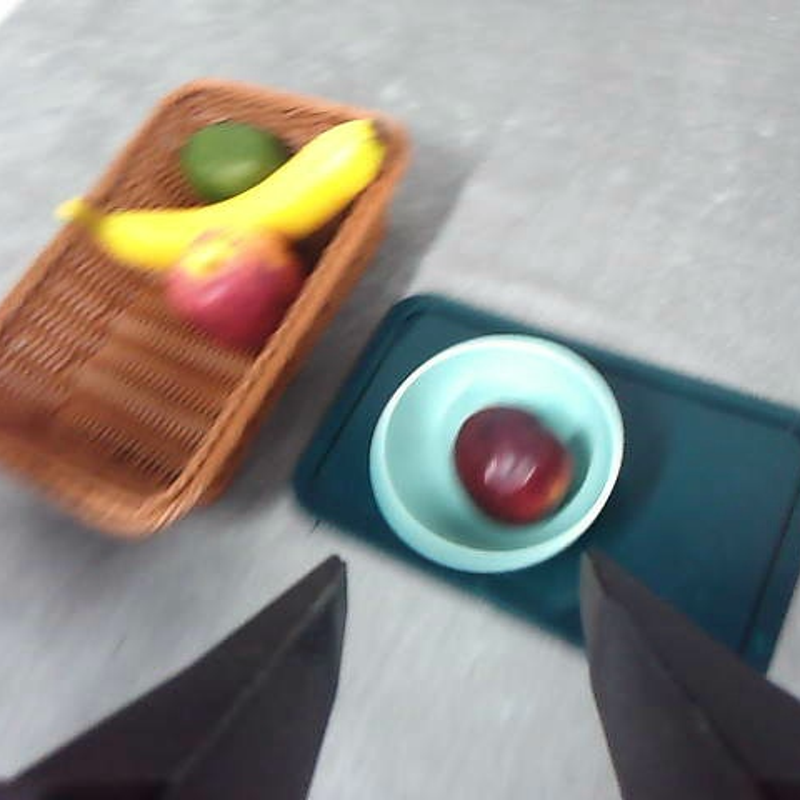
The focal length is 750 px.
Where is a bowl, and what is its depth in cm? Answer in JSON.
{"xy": [530, 374], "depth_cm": 39.5}
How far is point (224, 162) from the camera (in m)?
0.488
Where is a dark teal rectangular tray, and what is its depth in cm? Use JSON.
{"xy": [707, 517], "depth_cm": 38.7}
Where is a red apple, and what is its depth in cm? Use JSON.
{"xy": [515, 467], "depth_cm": 35.9}
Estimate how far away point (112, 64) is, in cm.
65.7
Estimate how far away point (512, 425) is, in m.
0.367
